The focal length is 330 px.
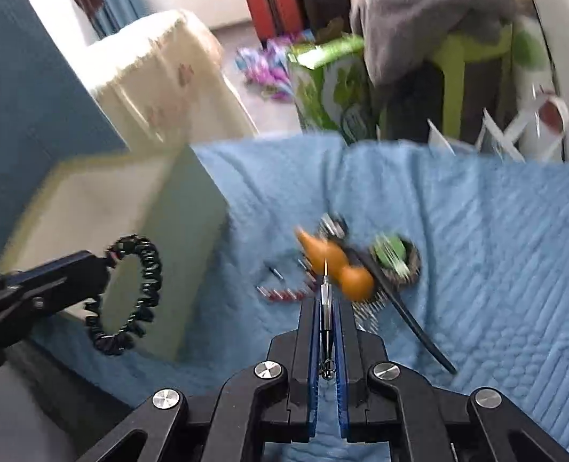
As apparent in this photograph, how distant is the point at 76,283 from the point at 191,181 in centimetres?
18.3

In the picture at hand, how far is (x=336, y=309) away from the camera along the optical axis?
0.108 metres

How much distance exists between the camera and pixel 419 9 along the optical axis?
0.431 meters

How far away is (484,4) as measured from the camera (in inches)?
14.51

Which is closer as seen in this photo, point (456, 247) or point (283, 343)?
point (283, 343)

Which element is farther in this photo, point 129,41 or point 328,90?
point 328,90

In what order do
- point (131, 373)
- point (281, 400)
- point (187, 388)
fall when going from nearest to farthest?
point (281, 400) → point (187, 388) → point (131, 373)

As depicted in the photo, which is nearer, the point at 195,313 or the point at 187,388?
the point at 187,388

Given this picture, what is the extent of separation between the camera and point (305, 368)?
0.261 ft

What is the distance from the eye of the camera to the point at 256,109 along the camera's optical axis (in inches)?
48.32

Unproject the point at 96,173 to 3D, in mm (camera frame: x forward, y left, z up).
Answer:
(355, 235, 69)

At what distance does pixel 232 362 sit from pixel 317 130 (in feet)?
2.217

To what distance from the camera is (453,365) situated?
21.0 cm

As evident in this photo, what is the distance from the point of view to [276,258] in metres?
0.309

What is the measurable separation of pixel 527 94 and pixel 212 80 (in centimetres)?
74.1

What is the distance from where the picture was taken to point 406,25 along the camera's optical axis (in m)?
0.467

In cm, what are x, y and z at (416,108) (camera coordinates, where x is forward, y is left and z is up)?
(75.0, -33.2, 31.5)

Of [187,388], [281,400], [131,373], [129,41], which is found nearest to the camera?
[281,400]

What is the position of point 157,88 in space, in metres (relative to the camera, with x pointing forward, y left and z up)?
(0.597, 0.270, 0.289)

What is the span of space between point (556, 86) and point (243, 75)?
1.319 m

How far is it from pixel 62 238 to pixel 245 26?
213.5cm

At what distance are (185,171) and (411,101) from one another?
0.666 metres

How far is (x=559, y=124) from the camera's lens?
0.466 m
